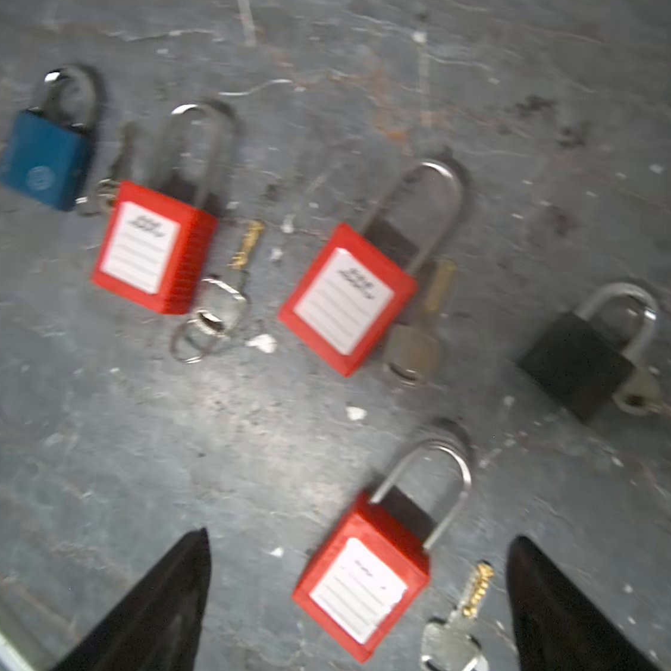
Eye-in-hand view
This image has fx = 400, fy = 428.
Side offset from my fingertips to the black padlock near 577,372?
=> 0.086m to the right, approximately.
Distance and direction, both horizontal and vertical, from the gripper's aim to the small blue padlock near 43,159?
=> The offset is 0.144m to the left and 0.067m up.
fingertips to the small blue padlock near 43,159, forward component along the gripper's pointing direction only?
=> Close to 0.141m.
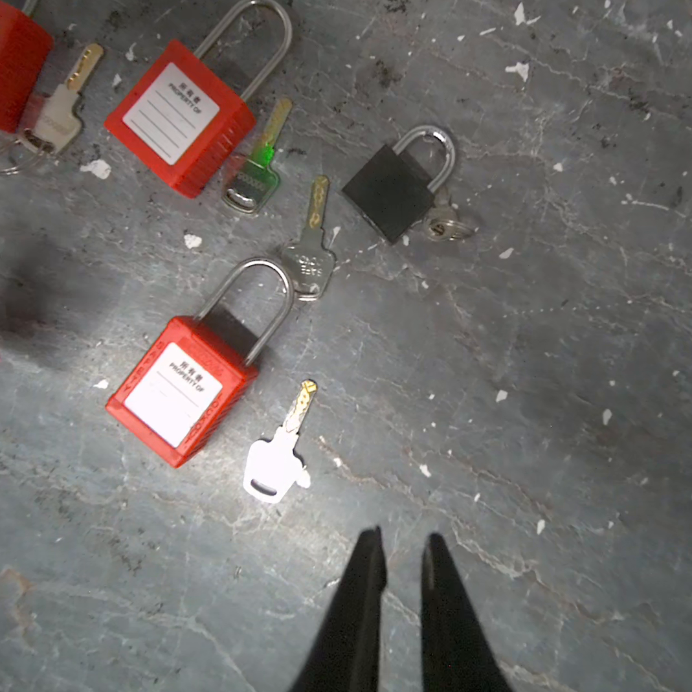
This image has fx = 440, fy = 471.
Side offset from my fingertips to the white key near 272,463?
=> 0.056m to the left, approximately.
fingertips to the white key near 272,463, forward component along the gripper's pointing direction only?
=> Close to 0.084m.
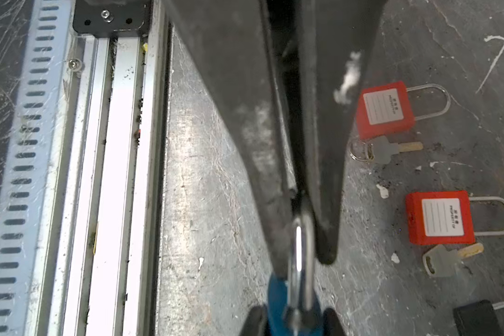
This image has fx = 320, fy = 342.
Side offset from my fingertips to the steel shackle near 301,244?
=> 0.003m to the right, approximately.
